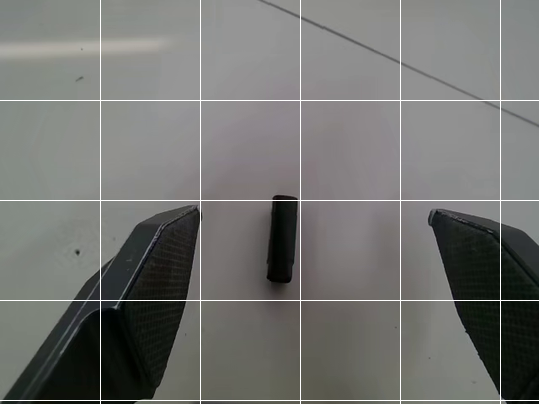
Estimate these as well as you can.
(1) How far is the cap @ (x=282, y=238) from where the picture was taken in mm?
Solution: 125
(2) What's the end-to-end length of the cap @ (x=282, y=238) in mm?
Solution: 34
